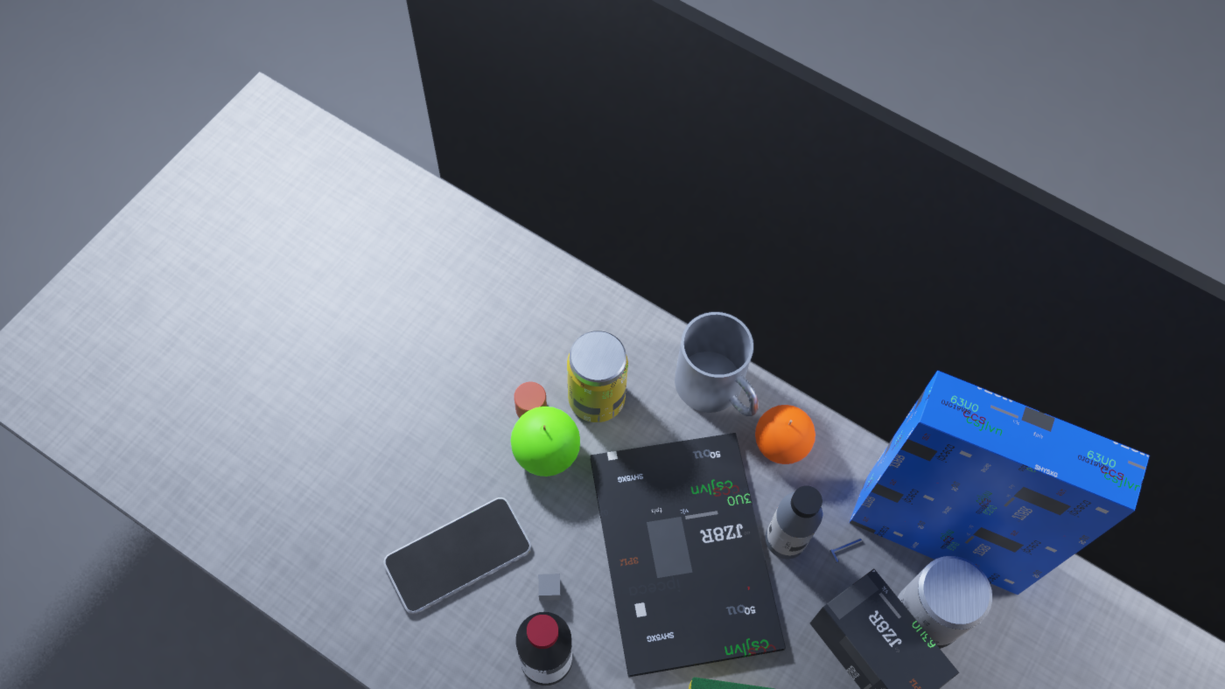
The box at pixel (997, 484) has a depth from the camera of 1.09 meters.
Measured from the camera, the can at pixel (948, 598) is 1.18 meters away.
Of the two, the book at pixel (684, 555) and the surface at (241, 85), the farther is the surface at (241, 85).
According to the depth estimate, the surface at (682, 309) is 2.10 meters from the camera.
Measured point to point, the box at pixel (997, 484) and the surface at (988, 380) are 0.66 meters apart.
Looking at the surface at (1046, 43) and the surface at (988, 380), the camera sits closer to the surface at (988, 380).
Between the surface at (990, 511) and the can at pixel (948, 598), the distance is 0.10 meters.
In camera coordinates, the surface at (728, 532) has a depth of 1.30 meters.
